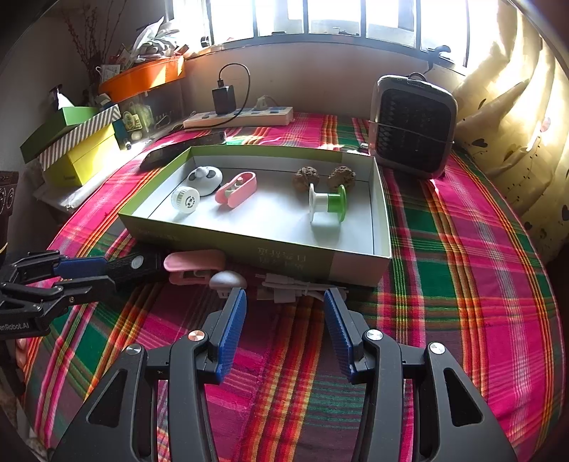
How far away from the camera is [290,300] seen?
14.3 centimetres

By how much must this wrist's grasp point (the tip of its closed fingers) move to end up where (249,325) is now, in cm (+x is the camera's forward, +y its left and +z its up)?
(0.8, 2.3, -2.2)

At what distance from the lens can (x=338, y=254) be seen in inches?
5.17

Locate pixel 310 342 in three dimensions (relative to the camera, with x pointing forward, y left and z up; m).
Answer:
(0.127, -0.018, -0.066)

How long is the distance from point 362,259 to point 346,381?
7.7cm

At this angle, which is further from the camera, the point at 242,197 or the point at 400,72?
the point at 400,72

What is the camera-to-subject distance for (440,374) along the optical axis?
48 millimetres

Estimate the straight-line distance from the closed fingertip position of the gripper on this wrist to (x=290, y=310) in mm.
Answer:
20

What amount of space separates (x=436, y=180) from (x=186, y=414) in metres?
0.360

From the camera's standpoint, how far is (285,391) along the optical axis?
0.106m

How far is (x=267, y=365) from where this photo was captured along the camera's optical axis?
0.118 metres

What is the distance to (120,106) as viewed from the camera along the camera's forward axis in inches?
16.77

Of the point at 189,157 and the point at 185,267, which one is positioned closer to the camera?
the point at 185,267

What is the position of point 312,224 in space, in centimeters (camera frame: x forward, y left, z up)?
(19.7, -2.7, 1.2)

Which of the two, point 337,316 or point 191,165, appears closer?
point 337,316

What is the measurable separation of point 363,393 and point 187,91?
0.787m

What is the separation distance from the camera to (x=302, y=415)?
9.5 cm

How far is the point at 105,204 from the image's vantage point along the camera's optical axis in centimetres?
25.9

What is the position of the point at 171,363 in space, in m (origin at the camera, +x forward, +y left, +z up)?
(0.059, 0.038, -0.043)

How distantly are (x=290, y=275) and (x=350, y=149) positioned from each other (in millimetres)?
245

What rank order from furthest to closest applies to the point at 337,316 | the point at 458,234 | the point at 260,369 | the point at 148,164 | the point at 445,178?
the point at 148,164, the point at 445,178, the point at 458,234, the point at 260,369, the point at 337,316

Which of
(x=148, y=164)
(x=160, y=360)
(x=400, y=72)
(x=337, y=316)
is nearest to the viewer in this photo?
(x=160, y=360)

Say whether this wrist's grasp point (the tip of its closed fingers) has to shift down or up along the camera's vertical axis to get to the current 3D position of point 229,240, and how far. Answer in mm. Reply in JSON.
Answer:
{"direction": "up", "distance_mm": 35}

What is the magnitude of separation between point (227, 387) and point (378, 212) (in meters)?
0.176

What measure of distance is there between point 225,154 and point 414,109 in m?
0.247

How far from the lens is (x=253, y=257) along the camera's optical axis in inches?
6.12

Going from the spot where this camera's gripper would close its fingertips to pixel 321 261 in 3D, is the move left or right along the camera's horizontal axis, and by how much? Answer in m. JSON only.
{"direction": "right", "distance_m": 0.024}
